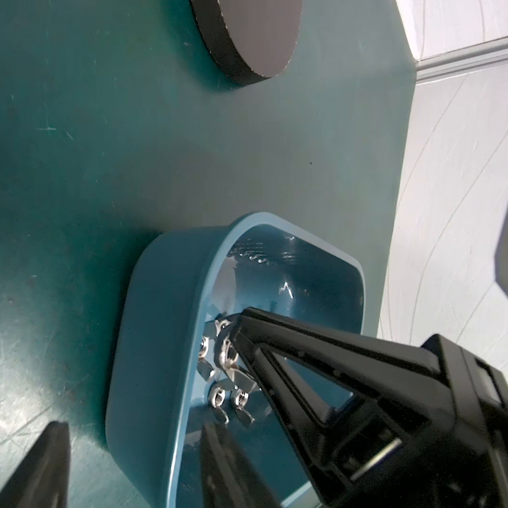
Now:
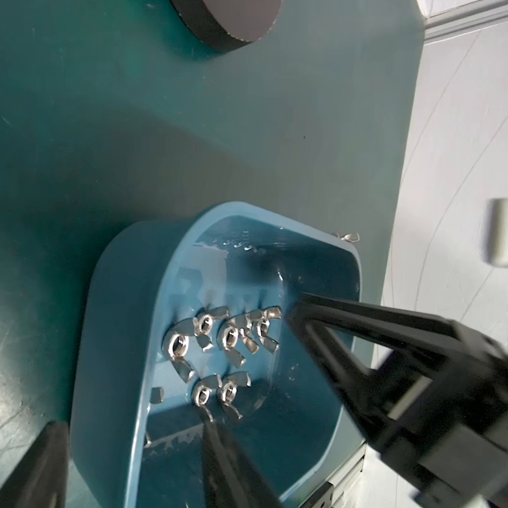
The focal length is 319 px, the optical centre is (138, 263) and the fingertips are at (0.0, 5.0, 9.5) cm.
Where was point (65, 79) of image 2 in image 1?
[117, 103]
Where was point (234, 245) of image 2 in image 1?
[249, 257]
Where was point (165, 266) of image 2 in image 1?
[207, 268]
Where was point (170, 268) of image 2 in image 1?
[211, 271]
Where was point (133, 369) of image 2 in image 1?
[175, 363]
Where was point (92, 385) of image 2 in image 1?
[129, 376]
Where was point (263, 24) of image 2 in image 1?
[280, 63]
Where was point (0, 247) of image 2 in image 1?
[58, 244]
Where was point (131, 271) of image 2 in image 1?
[174, 268]
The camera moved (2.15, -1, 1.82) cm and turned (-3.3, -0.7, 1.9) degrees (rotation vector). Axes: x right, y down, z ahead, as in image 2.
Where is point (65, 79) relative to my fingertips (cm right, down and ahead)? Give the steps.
In image 1: (117, 103)
Lens distortion: small
Without the rotation = (117, 103) rotated by (3.3, 0.7, -1.9) degrees = (115, 80)
Parallax in x = 115 - 65 = 50 px
Pixels from centre = 115 - 138 = -23 px
Depth = (focal length * move right - pixels from centre * move ahead) / parallax = (319 * 2.15 - (-23) * 1.82) / 50 = (685.85 - (-41.86)) / 50 = 727.71 / 50 = 14.6 cm
Right of the camera ~ -3.3 cm
Down from the camera ~ -7.9 cm
Offset = (right, down, depth) - fingertips = (-3.3, -7.9, 14.6) - (0.0, 5.0, 9.5) = (-3.3, -12.9, 5.1) cm
Between the fingers? no
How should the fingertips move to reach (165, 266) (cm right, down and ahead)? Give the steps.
In image 1: (207, 268)
Lens distortion: small
Without the rotation = (207, 268) rotated by (3.3, 0.7, -1.9) degrees = (211, 247)
Parallax in x = 211 - 165 = 46 px
Pixels from centre = 211 - 138 = 73 px
Depth = (focal length * move right - pixels from centre * move ahead) / parallax = (319 * 2.15 - 73 * 1.82) / 46 = (685.85 - 132.86) / 46 = 552.99 / 46 = 12.0 cm
Right of the camera = (x - centre x) * depth / focal length = (165 - 138) * 12.0 / 319 = 1.0 cm
Down from the camera = (y - centre y) * depth / focal length = (266 - 263) * 12.0 / 319 = 0.1 cm
Offset = (right, down, depth) - fingertips = (1.0, 0.1, 12.0) - (0.0, 5.0, 9.5) = (1.0, -4.9, 2.5) cm
Between the fingers? no
